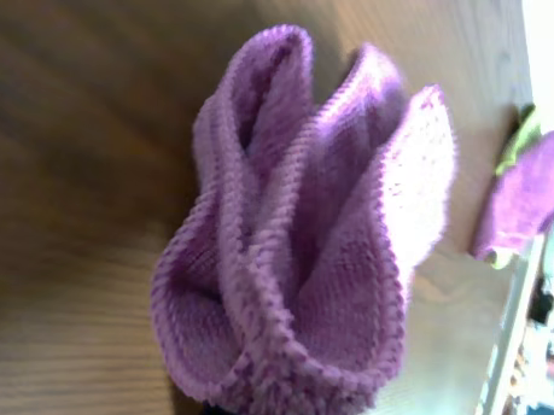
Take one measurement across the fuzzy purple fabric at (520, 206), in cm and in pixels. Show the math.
True size ≈ 16.0 cm
Edges: (504, 247), (552, 132)
Size in pixels = √((552 - 504)² + (247 - 132)²) = 125 px
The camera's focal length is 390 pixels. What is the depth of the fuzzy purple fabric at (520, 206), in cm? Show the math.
Distance = focal length · true size / size in pixels = 390 · 16.0 / 125 = 49.9 cm
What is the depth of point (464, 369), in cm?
59.0
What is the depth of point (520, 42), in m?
0.459
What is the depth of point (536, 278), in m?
1.091
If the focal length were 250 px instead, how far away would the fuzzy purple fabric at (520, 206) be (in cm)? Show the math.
Distance = focal length · true size / size in pixels = 250 · 16.0 / 125 = 32.0 cm
